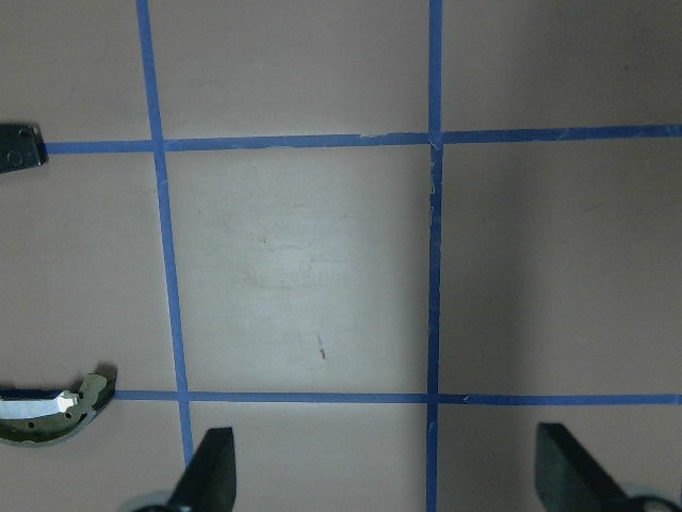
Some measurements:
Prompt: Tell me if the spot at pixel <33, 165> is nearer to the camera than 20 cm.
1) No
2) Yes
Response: 1

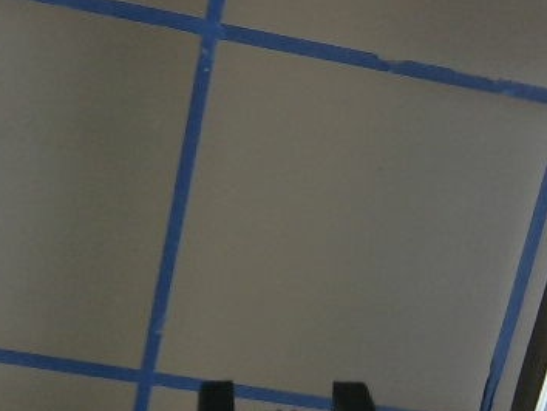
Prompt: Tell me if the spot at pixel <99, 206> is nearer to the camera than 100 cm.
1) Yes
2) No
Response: 1

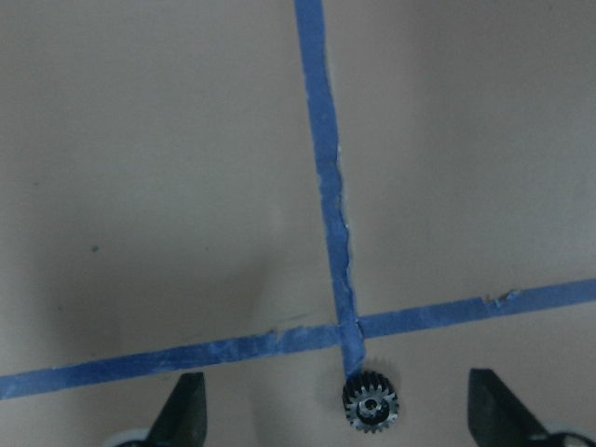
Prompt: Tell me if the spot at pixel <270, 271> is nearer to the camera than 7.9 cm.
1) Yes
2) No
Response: 2

